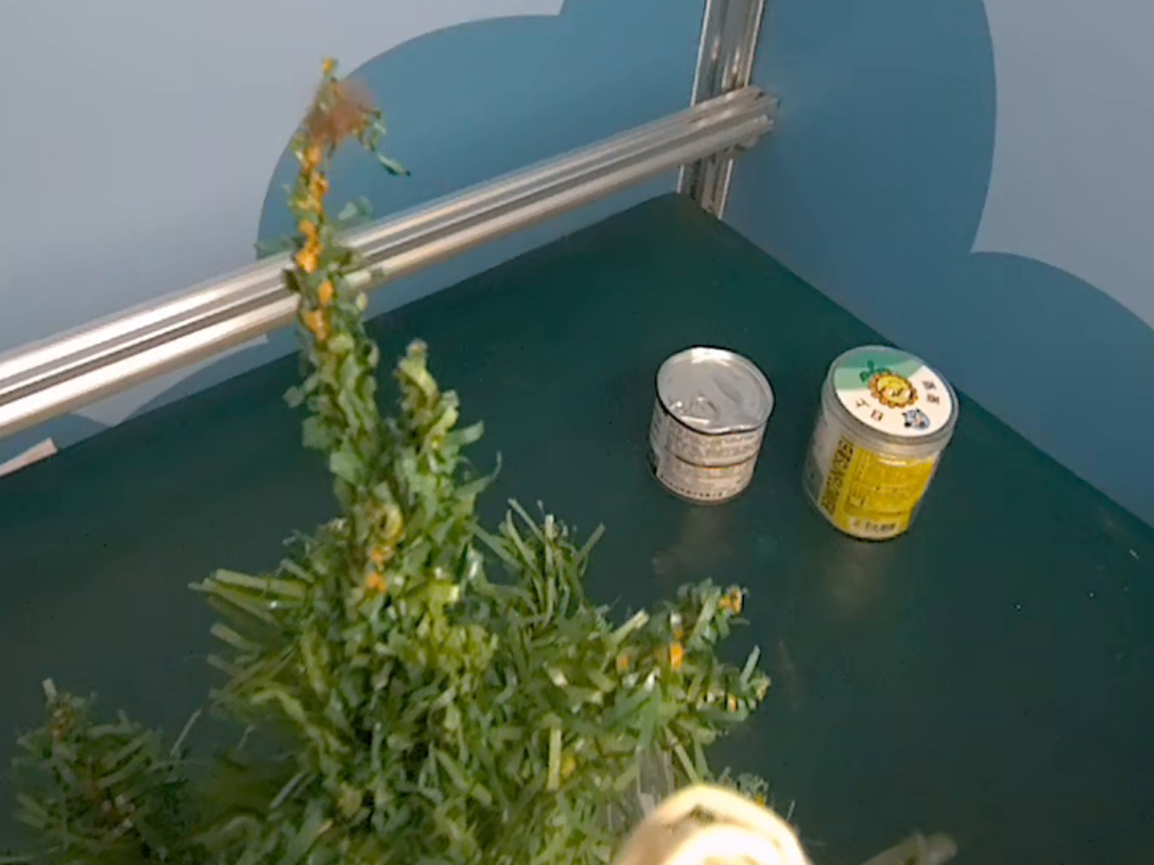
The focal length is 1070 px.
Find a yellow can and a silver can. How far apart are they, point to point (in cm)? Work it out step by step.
Yellow can: pixel (884, 407), depth ≈ 64.6 cm
Silver can: pixel (716, 395), depth ≈ 66.6 cm
Difference in the image plane ≈ 10.1 cm
Depth difference = 66.6 - 64.6 = 2.0 cm
Distance = sqrt(difference in the image plane^2 + depth difference^2) = sqrt(10.1^2 + 2.0^2) = 10.3 cm
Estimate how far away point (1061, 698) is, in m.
0.609
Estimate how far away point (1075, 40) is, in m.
0.694
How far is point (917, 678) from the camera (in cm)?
60.3
